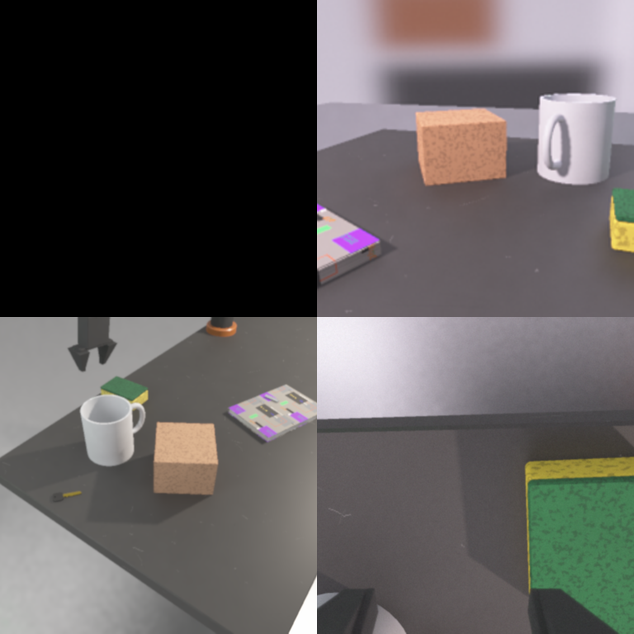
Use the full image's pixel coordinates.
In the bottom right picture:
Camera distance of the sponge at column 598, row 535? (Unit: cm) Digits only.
17.0
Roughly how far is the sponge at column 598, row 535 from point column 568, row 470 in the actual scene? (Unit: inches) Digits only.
1.3
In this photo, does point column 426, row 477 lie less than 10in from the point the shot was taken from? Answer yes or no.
Yes
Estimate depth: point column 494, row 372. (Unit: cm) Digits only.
76.7
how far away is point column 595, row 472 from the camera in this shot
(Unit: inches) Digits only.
6.7
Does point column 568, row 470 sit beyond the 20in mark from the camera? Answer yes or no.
No
